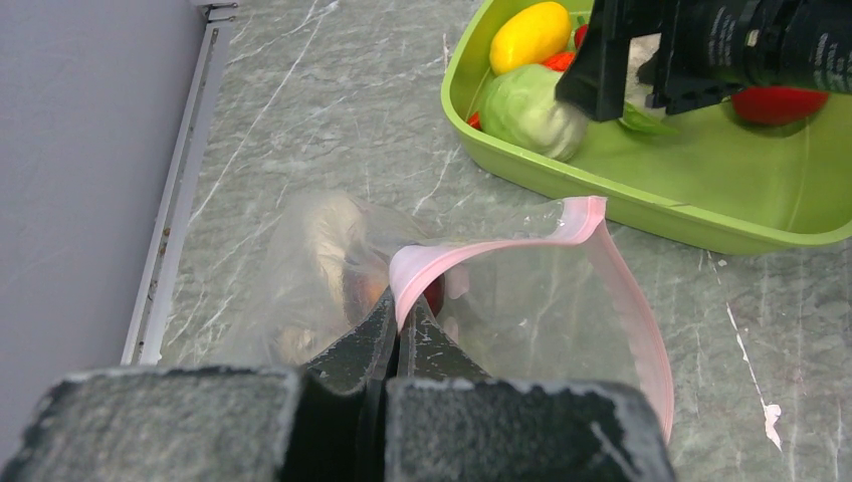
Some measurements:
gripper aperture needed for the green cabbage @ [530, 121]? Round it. 9 cm
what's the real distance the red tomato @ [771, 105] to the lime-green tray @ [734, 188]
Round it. 8 cm
